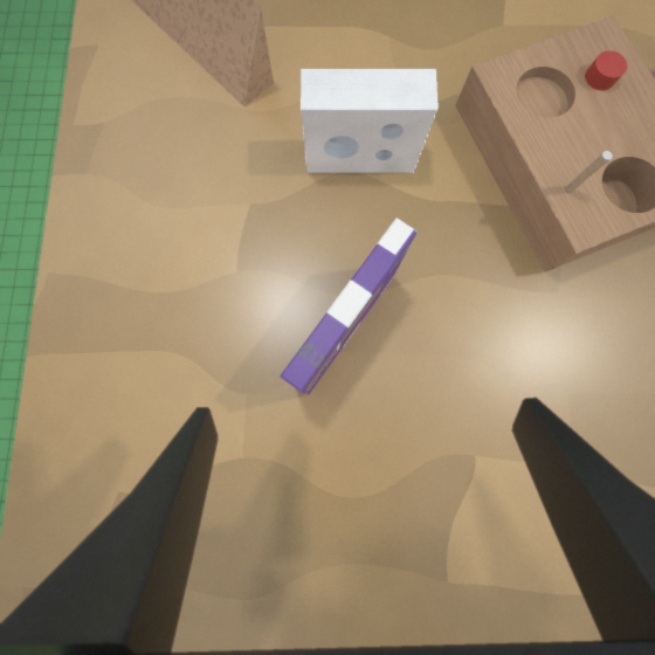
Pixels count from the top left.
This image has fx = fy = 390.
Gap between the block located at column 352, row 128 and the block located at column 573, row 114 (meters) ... 0.04
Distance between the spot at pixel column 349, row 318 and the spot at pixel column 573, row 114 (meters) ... 0.18
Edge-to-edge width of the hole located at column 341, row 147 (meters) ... 0.02
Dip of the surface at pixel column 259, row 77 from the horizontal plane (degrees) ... 90
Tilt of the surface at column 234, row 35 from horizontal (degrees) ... 62
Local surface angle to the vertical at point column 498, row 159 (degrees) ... 0
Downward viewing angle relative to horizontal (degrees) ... 79
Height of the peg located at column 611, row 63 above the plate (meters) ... 0.01
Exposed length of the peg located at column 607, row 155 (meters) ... 0.03
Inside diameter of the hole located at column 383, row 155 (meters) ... 0.01
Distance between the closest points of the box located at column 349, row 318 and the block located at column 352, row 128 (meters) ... 0.06
